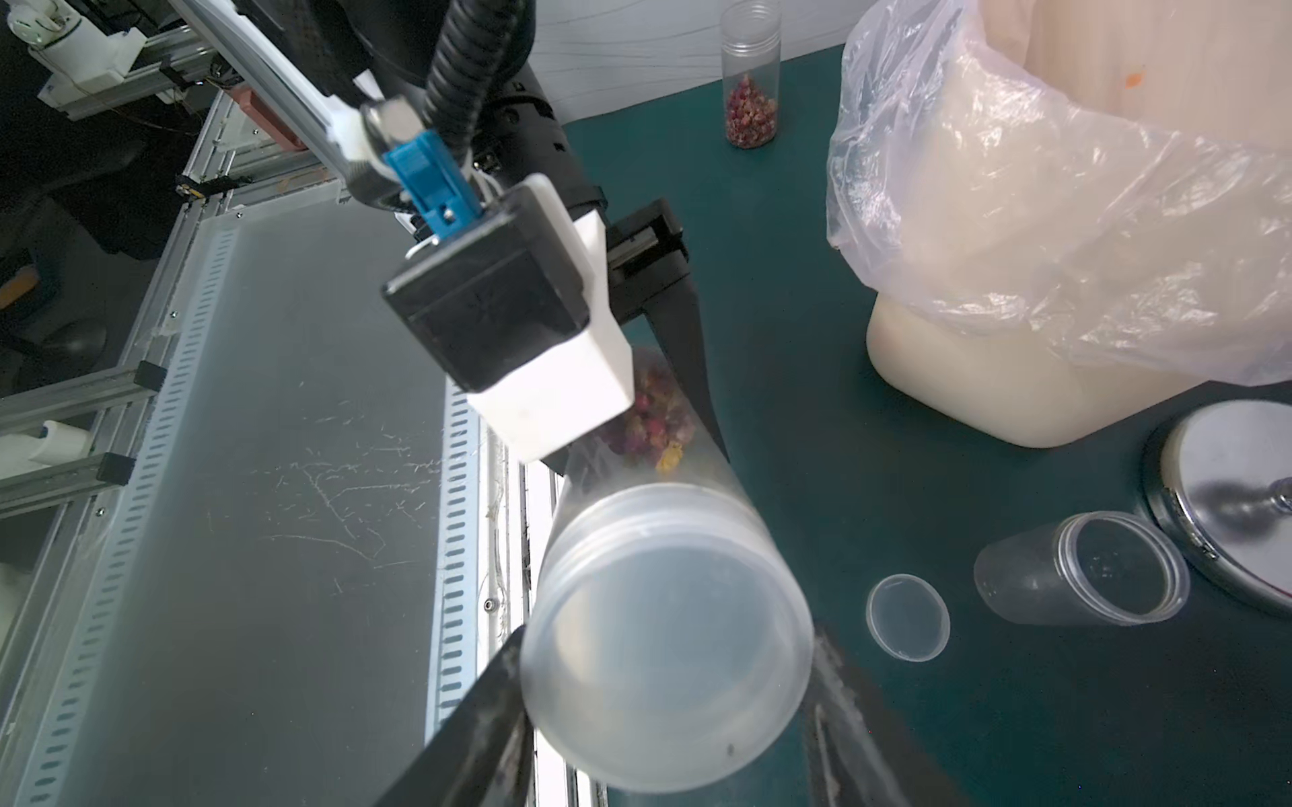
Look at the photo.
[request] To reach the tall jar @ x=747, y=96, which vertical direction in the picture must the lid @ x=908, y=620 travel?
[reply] up
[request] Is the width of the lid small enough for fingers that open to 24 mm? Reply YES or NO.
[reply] NO
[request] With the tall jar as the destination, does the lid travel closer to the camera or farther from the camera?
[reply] farther
